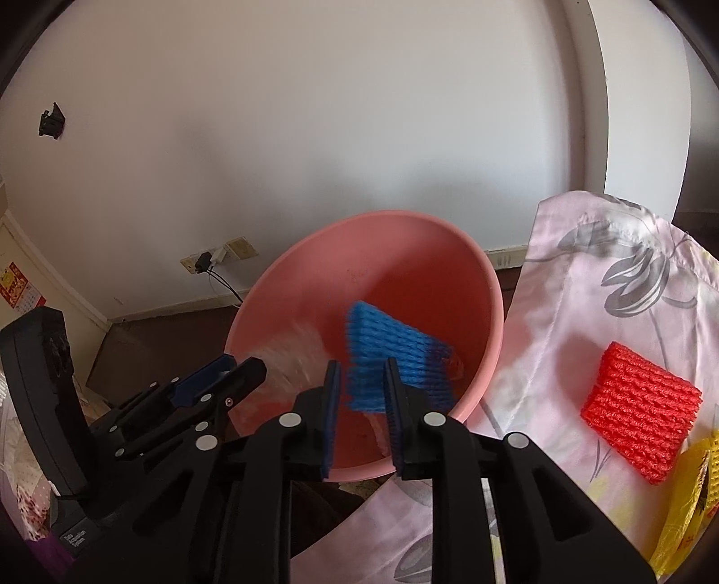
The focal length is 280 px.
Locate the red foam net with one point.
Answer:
(637, 404)

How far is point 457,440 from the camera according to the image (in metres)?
0.07

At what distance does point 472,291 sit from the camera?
190 millimetres

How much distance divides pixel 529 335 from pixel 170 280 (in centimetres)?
149.2

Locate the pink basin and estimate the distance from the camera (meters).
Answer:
[484, 287], 0.163 meters

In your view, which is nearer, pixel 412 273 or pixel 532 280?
pixel 532 280

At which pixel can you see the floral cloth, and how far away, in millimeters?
(561, 279), 164 millimeters

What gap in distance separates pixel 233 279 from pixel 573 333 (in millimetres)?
1139

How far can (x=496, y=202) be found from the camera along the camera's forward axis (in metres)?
0.60

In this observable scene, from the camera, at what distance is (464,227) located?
2.240ft

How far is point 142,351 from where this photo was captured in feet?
4.67

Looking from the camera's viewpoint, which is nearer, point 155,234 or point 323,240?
point 323,240

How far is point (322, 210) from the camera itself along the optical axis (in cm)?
72.4

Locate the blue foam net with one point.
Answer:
[395, 360]

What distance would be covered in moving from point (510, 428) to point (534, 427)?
0.01 metres

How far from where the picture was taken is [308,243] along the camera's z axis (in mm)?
273

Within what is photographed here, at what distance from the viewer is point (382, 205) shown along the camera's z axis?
2.228 ft

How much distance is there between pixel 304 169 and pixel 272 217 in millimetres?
204

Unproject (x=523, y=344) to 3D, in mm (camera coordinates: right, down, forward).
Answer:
(103, 31, 153)

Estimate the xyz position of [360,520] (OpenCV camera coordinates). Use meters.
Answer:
(0.000, 0.134, 0.123)

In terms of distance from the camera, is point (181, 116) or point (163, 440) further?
point (181, 116)
